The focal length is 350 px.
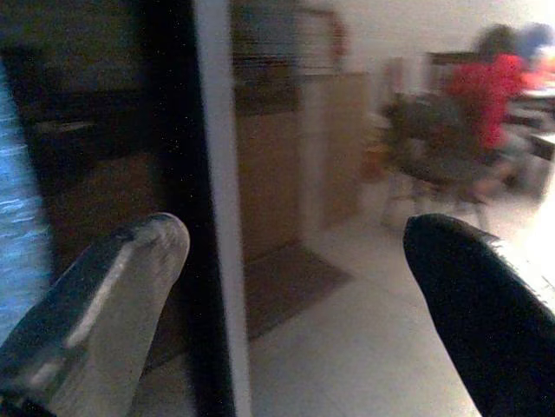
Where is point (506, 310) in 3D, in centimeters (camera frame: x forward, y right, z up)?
(6.3, 4.1, -1.9)

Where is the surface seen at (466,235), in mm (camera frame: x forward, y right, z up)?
(77, 41, -7)

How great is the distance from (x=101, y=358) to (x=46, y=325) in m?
0.01

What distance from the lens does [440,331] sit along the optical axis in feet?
0.28

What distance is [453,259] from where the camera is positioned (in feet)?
0.26

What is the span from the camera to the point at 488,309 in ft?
0.22

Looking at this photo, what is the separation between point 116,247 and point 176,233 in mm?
22

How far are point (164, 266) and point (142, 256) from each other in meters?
0.01

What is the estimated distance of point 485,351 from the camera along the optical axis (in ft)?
0.22

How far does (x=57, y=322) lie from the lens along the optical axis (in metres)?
0.06

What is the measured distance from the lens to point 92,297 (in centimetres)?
6.0

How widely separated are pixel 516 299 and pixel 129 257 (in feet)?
0.24

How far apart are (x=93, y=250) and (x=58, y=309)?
0.050ft

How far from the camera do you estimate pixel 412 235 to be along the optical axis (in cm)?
10.0

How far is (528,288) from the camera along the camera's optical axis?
6.1 centimetres

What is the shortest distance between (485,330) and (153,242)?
2.81 inches

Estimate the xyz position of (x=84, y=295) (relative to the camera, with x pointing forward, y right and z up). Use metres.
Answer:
(0.061, -0.034, -0.016)

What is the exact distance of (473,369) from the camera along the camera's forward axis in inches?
2.80
